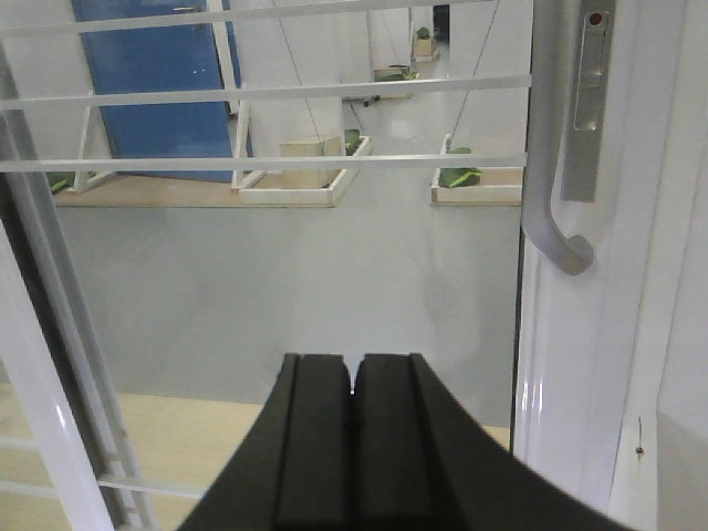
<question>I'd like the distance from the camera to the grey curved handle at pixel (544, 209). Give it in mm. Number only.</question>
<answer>460</answer>
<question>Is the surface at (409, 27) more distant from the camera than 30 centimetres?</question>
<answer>yep</answer>
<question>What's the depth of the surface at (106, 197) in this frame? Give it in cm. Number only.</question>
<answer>62.3</answer>
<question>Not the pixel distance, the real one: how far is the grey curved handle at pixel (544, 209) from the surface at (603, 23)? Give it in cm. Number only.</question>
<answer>14.7</answer>
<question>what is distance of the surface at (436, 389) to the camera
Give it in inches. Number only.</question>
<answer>3.9</answer>
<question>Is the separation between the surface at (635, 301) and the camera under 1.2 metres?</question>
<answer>yep</answer>
